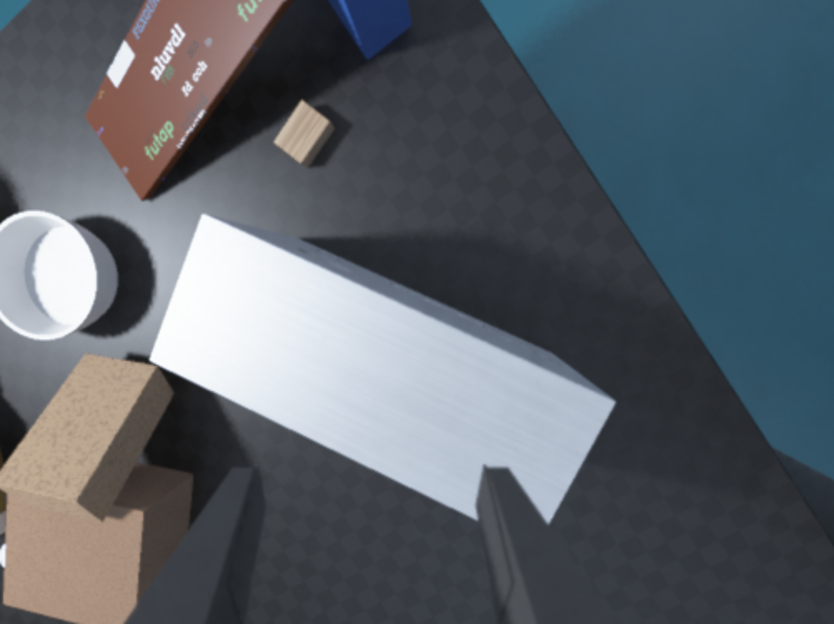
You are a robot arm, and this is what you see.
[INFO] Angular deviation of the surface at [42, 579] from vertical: 90 degrees
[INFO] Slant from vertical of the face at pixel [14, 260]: 16 degrees
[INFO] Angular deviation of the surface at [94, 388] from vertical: 44 degrees
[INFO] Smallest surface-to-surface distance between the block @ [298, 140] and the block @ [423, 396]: 4.8cm
